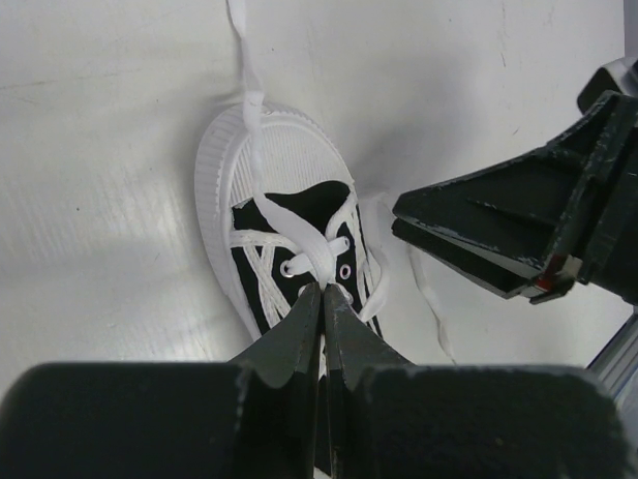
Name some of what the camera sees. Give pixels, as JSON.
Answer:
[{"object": "white lace", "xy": [303, 250]}]

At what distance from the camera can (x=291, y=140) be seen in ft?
0.681

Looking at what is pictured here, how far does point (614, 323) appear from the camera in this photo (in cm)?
58.5

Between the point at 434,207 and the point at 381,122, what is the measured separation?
0.348 ft

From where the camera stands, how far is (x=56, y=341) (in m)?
0.191

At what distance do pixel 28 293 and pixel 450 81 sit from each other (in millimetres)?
325

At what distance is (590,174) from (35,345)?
0.271 metres

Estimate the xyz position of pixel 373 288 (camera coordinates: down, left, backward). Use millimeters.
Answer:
(30, -32, -241)

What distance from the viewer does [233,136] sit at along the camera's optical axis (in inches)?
7.68

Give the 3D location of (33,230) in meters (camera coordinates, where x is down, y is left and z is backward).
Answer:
(-0.004, 0.130, -0.183)

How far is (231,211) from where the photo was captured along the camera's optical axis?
197 mm

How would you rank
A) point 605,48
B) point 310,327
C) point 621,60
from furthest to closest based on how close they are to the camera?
point 605,48, point 621,60, point 310,327

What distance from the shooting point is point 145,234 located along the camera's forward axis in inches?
8.22

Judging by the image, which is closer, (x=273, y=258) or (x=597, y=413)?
(x=597, y=413)

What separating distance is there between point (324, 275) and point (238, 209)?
54 mm

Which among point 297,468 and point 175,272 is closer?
point 297,468

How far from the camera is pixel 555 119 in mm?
439

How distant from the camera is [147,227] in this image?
20.9 cm
